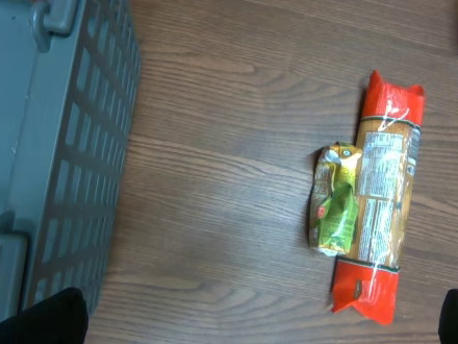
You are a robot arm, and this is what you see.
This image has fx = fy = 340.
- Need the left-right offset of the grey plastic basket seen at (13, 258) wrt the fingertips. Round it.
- Left: 0.11 m
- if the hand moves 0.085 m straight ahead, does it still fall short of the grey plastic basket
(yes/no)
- No
